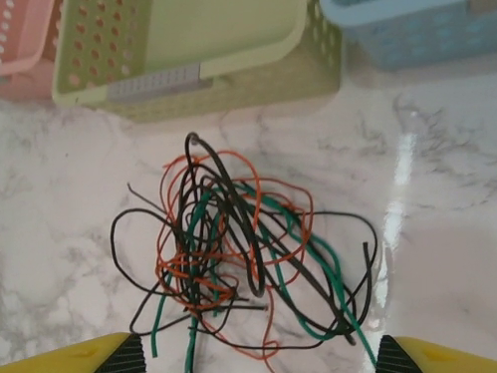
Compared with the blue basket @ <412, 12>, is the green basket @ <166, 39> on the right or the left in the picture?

left

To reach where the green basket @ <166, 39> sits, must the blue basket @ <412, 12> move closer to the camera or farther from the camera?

farther

